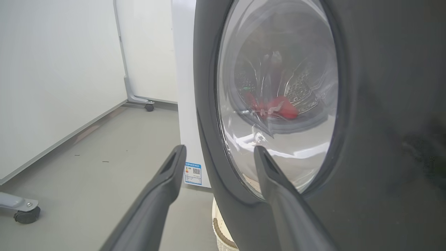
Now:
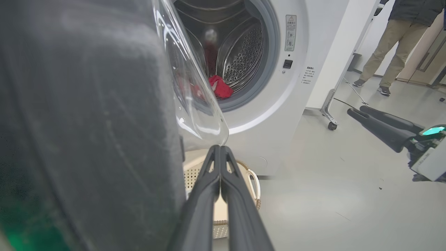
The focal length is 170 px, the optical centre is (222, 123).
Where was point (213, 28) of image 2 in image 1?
[276, 50]
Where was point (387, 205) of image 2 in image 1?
out of view
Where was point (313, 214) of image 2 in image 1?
out of view
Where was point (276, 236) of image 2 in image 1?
out of view
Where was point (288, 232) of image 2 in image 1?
out of view
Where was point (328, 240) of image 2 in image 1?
out of view
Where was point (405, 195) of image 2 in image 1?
out of view
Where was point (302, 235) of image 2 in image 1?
out of view
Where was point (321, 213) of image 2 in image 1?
out of view
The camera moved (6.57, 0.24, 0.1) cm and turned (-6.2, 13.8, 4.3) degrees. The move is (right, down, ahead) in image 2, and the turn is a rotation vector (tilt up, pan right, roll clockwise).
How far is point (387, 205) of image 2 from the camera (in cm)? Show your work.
Same point in image 1: out of view, so can't triangulate
Estimated depth ~ 64.6 cm
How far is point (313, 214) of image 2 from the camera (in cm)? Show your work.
Same point in image 1: out of view, so can't triangulate
Estimated depth ~ 57.6 cm
